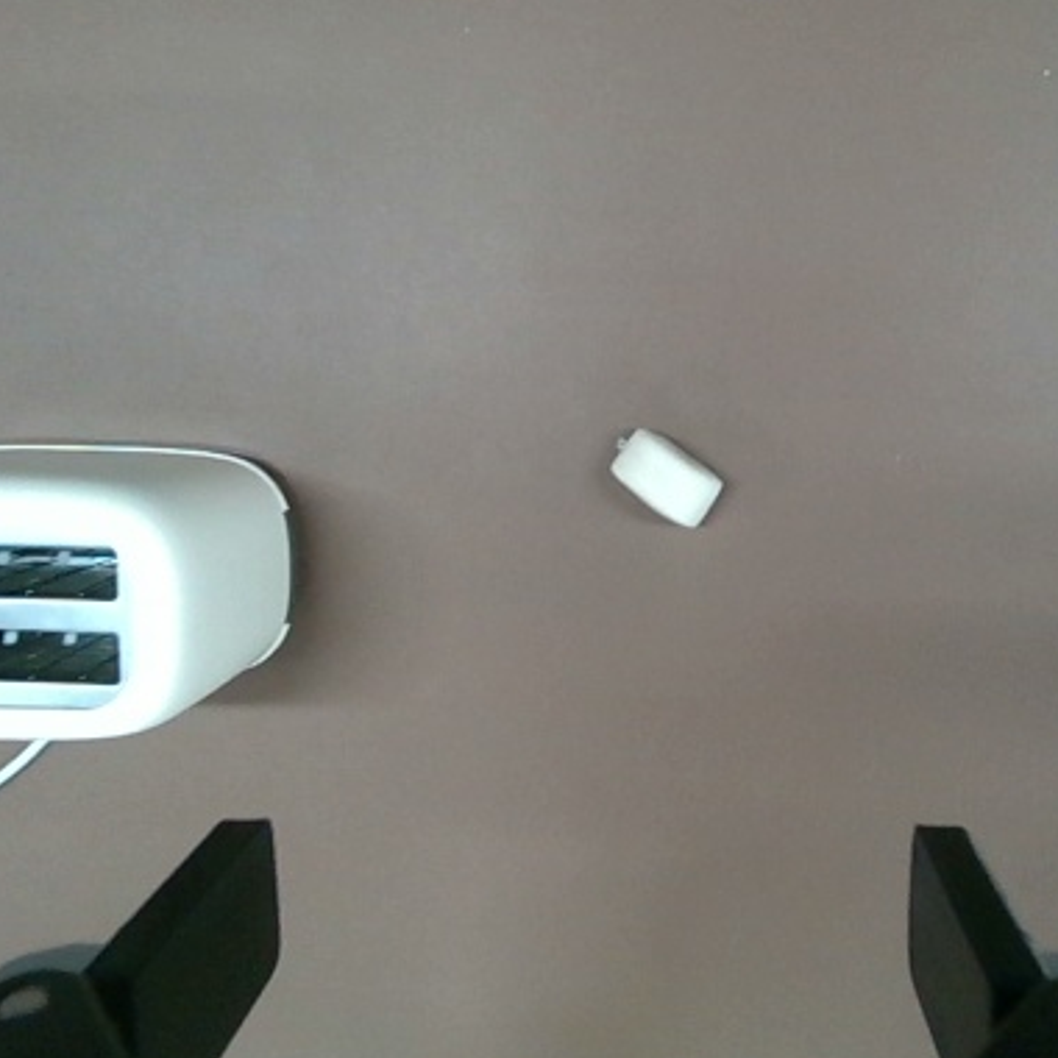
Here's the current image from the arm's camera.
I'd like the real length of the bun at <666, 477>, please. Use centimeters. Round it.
7 centimeters.

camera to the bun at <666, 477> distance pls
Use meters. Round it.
0.64 meters.

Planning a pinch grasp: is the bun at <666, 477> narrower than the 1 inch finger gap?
No.

